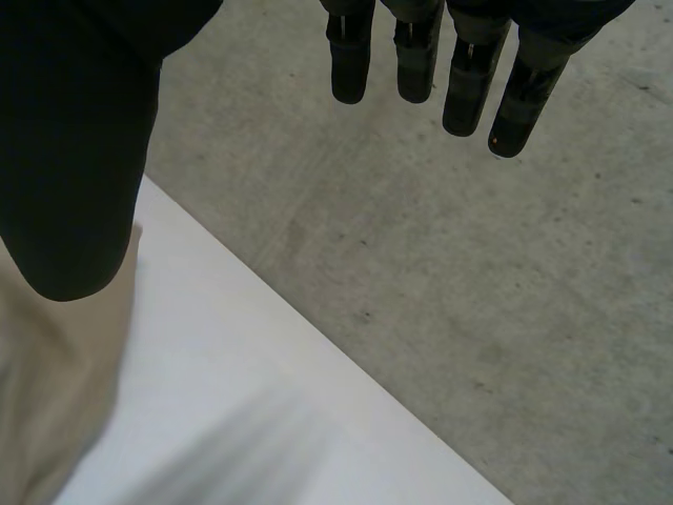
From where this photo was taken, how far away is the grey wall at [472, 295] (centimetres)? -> 62.6
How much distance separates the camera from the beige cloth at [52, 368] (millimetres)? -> 337
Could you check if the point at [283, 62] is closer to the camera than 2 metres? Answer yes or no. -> Yes.
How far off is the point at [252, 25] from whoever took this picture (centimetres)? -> 72.4
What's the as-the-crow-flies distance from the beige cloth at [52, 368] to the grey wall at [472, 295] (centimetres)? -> 52.9
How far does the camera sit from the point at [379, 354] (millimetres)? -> 682
